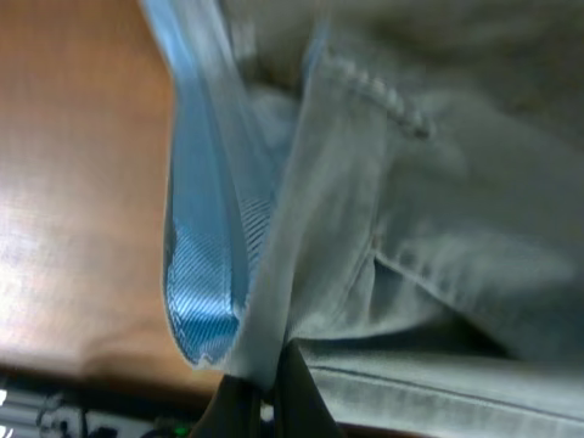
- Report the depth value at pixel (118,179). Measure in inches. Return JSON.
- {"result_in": 11}
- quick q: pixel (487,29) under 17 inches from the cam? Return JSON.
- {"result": true}
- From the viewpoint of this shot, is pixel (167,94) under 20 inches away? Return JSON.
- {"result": true}
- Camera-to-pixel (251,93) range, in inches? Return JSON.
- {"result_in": 10}
